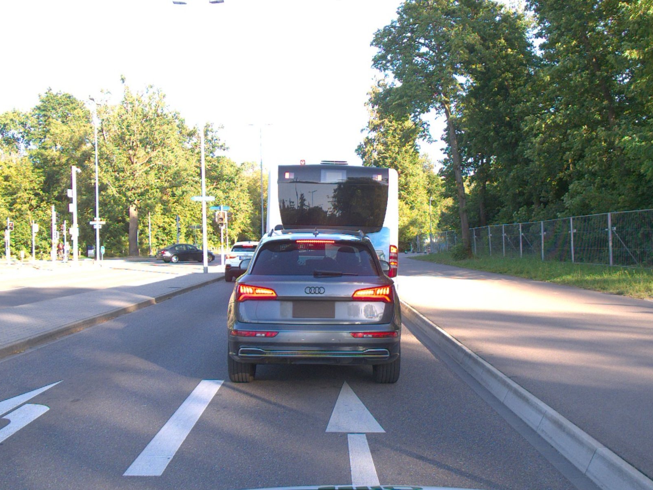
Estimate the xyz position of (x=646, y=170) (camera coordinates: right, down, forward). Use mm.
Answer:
(9778, -2175, 19984)

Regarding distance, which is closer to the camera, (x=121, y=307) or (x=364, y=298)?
(x=364, y=298)

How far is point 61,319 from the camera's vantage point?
11938mm

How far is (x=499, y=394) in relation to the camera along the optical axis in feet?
22.2

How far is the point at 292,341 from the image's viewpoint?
647 centimetres

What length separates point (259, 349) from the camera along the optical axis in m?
6.48

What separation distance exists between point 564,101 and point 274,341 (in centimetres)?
2576

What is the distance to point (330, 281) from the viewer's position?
6.62 metres

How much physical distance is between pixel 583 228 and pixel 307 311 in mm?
24268

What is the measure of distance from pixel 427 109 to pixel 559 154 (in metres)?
9.03

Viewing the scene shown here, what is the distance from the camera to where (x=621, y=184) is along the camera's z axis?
933 inches

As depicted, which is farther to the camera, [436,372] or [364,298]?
[436,372]

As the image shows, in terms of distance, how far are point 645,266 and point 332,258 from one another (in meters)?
17.2

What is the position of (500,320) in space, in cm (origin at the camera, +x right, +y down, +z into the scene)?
(297, 122, 1119)

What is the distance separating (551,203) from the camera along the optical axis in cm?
3380

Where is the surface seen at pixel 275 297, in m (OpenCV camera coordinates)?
(-0.51, 0.50, 6.61)

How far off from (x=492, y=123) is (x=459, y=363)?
34.0m

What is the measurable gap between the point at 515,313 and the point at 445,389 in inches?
218

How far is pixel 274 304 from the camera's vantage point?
6.60 meters

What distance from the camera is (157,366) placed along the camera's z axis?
27.5ft

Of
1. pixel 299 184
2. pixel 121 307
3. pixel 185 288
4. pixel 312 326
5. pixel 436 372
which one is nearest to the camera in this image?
pixel 312 326

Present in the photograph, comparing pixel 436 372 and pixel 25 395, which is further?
pixel 436 372

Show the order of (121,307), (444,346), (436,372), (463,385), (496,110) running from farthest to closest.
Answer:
(496,110), (121,307), (444,346), (436,372), (463,385)
